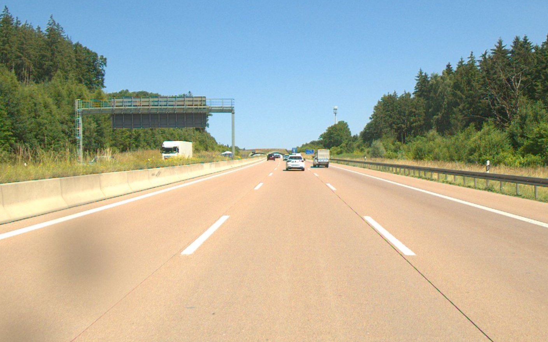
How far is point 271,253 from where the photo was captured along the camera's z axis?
9.84 m

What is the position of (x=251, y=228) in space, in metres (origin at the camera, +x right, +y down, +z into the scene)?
(-0.45, 1.13, 13.06)

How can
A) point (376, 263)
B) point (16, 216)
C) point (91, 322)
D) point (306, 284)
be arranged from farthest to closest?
point (16, 216), point (376, 263), point (306, 284), point (91, 322)

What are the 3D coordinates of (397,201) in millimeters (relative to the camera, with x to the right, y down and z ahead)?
(4114, 962, 20675)

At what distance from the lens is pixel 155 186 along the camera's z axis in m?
28.4

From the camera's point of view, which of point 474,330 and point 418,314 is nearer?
point 474,330

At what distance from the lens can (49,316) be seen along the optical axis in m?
6.07

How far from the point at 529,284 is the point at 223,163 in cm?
5221

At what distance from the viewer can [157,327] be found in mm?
5687

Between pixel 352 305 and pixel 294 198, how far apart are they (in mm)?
15092

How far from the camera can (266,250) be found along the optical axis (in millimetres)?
10107

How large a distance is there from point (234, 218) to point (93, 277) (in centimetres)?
721

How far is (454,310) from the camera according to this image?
6181 mm

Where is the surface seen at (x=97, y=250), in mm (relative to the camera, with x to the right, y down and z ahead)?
(-2780, 1197, 10143)

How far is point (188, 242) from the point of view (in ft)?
36.1

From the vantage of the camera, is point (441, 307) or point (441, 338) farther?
point (441, 307)

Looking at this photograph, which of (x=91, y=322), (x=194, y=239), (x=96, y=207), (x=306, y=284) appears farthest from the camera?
(x=96, y=207)

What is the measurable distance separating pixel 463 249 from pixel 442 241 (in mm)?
984

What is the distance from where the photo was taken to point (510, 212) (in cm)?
1669

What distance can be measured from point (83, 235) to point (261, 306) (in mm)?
6405

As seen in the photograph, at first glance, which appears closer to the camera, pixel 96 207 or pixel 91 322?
pixel 91 322

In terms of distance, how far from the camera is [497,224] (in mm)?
13798

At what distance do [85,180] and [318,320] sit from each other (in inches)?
601
